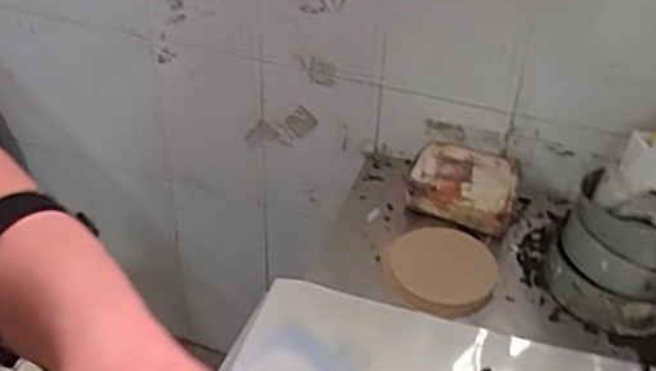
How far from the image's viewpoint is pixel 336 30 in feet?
3.37

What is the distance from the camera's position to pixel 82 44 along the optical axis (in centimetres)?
120.5

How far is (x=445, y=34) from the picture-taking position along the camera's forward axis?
98.2 cm

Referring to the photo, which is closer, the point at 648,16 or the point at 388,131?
the point at 648,16

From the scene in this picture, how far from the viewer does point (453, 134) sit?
106.3cm

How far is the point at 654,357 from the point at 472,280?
226 millimetres

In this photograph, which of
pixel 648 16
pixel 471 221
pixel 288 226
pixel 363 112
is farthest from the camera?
pixel 288 226

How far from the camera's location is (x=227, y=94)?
1.17 m

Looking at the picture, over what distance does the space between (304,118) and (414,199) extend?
24.4 centimetres

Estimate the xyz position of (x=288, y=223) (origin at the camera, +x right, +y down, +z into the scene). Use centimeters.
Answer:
(-6.9, 6.6, 126.2)

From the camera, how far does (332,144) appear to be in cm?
115.1

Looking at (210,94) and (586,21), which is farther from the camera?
(210,94)

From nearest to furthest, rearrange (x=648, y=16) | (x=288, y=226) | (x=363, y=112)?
1. (x=648, y=16)
2. (x=363, y=112)
3. (x=288, y=226)

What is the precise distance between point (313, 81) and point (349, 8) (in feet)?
0.46

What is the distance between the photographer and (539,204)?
105.2 centimetres

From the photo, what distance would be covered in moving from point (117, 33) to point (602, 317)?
0.84 meters

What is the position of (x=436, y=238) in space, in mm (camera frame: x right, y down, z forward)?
(143, 70, 965)

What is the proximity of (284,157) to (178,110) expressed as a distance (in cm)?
19.9

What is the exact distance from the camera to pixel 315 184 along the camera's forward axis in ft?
3.96

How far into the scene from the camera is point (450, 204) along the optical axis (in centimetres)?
97.9

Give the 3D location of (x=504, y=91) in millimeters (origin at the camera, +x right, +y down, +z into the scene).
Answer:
(244, -130, 1004)

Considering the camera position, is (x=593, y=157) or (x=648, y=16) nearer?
(x=648, y=16)

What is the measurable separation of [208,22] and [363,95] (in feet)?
0.86
